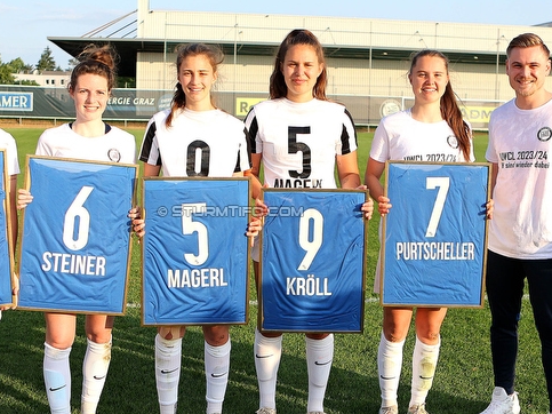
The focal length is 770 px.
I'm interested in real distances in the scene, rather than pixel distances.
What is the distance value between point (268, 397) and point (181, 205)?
1.16 meters

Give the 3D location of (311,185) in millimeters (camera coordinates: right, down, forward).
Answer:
(180, -109, 3986)

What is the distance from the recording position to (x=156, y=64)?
150 feet

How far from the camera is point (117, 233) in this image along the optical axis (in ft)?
12.2

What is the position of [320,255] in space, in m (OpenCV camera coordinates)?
(0.22, 0.25, 3.93)

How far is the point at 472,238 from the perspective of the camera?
13.3 ft

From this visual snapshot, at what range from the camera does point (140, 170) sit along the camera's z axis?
3.96m

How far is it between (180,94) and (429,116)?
4.30 feet

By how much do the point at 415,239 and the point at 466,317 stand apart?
257 centimetres

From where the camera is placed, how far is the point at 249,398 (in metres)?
4.54

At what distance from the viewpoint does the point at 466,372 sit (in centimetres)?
506

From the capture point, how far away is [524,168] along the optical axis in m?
4.03

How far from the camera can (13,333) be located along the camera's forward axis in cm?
562

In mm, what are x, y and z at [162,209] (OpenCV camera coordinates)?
(-556, 14, 3750)

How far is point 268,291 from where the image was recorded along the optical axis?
3890 millimetres

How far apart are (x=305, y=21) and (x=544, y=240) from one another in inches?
1695

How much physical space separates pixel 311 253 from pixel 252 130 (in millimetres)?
712

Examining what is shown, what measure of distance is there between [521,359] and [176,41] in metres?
42.0
